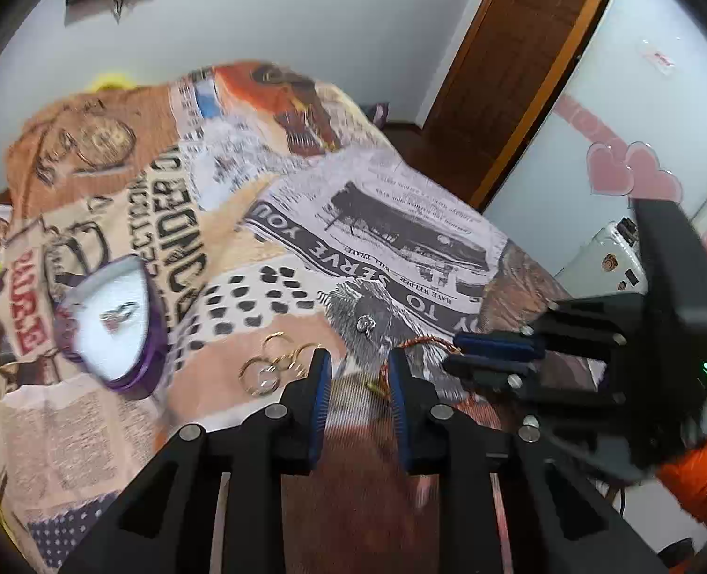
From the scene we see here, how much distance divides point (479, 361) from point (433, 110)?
87.26 inches

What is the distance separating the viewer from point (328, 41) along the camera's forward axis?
110.2 cm

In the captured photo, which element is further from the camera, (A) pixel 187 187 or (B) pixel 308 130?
(B) pixel 308 130

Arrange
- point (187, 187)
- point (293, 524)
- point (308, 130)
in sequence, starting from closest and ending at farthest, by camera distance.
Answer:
point (293, 524)
point (187, 187)
point (308, 130)

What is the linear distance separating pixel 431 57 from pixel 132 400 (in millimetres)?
2269

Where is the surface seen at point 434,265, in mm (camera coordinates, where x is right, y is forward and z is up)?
(73, 252, 19)

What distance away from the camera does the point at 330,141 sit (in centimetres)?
45.7

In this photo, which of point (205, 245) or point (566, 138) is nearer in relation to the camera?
point (205, 245)

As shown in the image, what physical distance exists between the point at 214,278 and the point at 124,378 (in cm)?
9.2

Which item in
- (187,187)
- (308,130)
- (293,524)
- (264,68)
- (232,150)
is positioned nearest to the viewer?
(293,524)

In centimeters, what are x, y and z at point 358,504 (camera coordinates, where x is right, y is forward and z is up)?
(0.2, 10.2, -9.7)

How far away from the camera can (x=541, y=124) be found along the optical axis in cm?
83.3

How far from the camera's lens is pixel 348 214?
0.275 m

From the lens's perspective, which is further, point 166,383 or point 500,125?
point 500,125

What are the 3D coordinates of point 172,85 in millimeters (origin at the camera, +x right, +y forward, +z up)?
(-469, 488, 513)

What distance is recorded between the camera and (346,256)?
22.9cm

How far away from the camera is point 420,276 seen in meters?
0.238

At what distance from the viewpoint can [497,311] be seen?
8.60 inches

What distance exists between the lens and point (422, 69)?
1552 mm

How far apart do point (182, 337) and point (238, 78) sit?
660 millimetres

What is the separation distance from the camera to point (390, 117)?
1.850m

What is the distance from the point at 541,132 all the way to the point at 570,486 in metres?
1.254

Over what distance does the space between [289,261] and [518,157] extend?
1.196 meters
